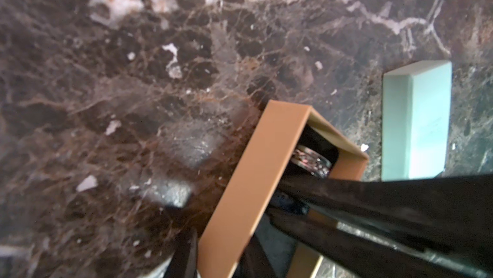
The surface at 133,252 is 0.00 m above the countertop.
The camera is 0.08 m above the countertop.
